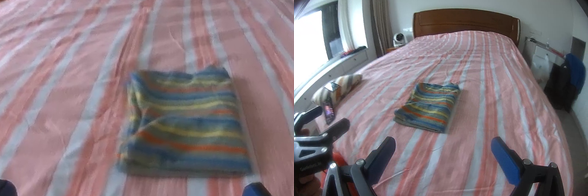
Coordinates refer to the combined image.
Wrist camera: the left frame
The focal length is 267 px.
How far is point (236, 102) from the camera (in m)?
0.443
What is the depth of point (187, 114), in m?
0.429
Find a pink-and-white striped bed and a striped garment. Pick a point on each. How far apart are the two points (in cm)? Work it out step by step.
Pink-and-white striped bed: pixel (89, 64), depth ≈ 61.2 cm
Striped garment: pixel (184, 124), depth ≈ 40.0 cm
Difference across the image ≈ 21.7 cm
Depth difference = 61.2 - 40.0 = 21.2 cm
Total distance = √(difference across the image² + depth difference²) = √(21.7² + 21.2²) = 30.3 cm
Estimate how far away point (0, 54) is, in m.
0.702
